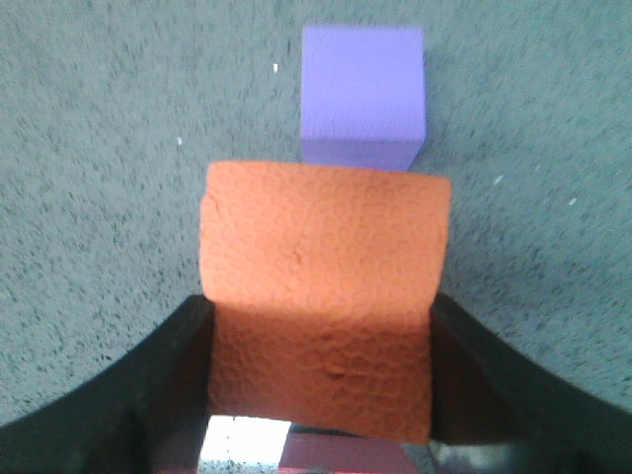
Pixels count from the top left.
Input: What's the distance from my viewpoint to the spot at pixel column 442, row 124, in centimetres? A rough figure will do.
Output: Approximately 29 centimetres.
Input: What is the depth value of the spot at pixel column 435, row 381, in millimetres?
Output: Approximately 102 millimetres.
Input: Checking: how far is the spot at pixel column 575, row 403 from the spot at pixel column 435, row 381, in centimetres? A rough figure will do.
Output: Approximately 3 centimetres.
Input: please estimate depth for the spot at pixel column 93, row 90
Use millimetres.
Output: Approximately 307 millimetres.
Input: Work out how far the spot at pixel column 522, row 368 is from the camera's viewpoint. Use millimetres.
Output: Approximately 81 millimetres.
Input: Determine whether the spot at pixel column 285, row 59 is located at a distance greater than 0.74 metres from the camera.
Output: Nope.
